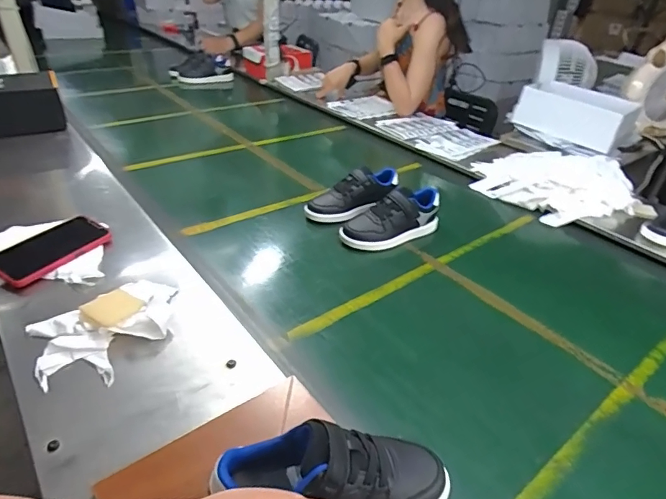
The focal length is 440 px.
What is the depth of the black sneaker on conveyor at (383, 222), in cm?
88.6
